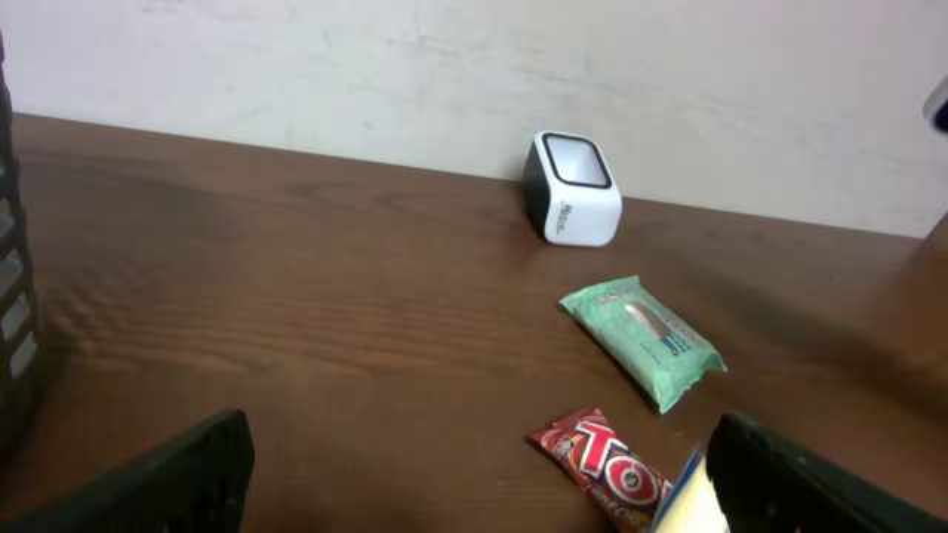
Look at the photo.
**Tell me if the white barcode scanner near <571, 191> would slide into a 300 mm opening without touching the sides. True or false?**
true

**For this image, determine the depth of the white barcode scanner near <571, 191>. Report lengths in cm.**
Looks like 49.7 cm.

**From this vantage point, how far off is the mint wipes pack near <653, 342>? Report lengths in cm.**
Close to 36.6 cm.

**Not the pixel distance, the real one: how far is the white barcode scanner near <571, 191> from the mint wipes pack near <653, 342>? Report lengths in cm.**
Looks like 19.2 cm.

